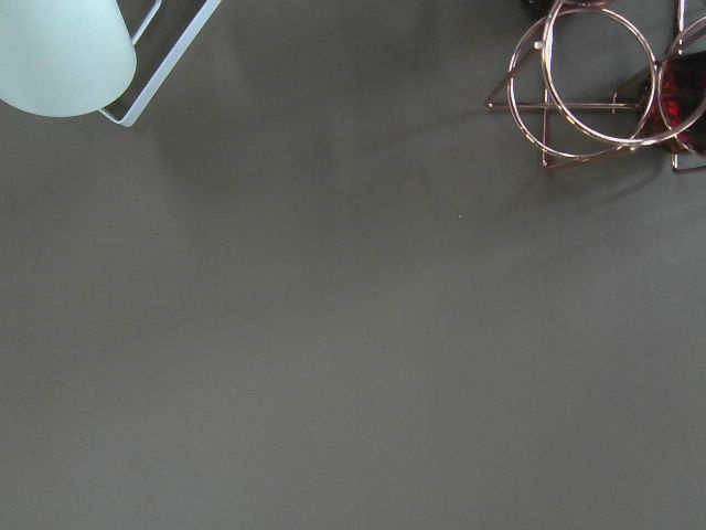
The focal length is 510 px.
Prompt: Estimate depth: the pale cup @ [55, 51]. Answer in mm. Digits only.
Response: 241

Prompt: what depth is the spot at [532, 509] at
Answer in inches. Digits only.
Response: 15.0

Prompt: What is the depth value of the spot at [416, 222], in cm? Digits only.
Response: 36.4

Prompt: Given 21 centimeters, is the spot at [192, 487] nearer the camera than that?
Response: No

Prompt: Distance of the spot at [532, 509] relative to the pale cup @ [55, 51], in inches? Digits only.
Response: 16.4

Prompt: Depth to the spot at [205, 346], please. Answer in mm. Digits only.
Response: 374

